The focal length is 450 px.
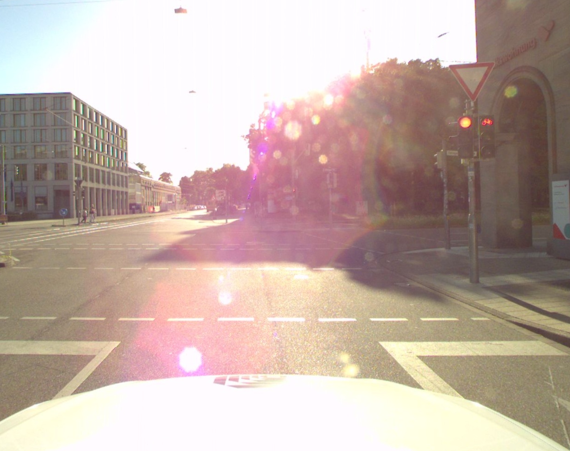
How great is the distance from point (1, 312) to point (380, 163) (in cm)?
4184

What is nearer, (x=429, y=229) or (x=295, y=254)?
(x=295, y=254)

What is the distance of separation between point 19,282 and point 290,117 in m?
48.5

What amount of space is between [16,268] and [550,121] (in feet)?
44.8

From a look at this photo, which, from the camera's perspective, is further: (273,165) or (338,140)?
(273,165)

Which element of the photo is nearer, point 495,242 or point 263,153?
point 495,242

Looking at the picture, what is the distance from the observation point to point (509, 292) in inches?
313

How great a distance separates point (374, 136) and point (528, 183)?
27717mm

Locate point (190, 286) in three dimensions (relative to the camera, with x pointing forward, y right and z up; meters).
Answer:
(8.68, -1.89, -1.17)

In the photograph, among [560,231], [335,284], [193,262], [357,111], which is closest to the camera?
[335,284]

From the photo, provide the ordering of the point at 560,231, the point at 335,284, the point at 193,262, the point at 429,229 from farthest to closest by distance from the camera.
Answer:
the point at 429,229 → the point at 193,262 → the point at 560,231 → the point at 335,284

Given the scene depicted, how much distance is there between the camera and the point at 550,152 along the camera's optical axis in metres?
11.6

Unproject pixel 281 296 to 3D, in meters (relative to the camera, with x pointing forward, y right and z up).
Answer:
(7.91, -0.11, -1.22)

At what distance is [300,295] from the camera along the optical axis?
806 cm

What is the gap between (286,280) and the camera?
31.4ft

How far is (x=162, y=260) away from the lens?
13111 mm

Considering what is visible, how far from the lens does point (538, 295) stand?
24.9 ft

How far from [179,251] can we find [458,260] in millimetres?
8746

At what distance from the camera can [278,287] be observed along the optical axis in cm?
869

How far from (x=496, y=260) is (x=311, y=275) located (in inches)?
183

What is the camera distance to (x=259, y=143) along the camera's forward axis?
155 ft

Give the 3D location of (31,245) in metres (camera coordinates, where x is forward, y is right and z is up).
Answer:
(17.66, -10.50, -0.83)

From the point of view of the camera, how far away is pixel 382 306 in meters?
7.22
